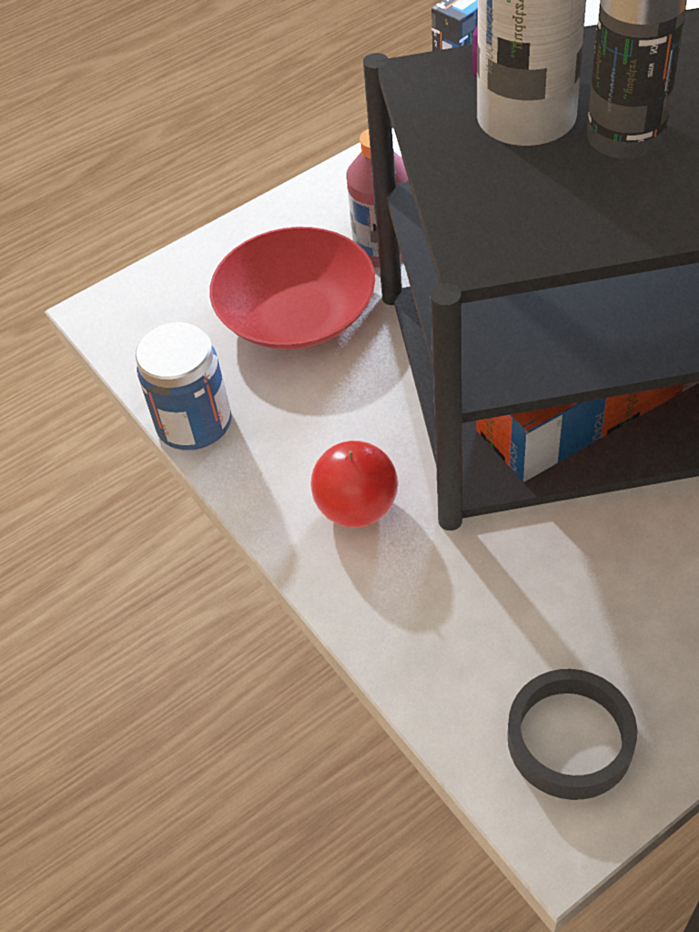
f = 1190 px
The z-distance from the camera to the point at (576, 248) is 0.82 m.
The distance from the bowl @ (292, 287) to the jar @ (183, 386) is 0.23 m.
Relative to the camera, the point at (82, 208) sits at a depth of 2.55 m.
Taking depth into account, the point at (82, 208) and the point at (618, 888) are 1.74 m apart.
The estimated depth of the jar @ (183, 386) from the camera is 1.02 m.
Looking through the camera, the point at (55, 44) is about 2.94 m away.
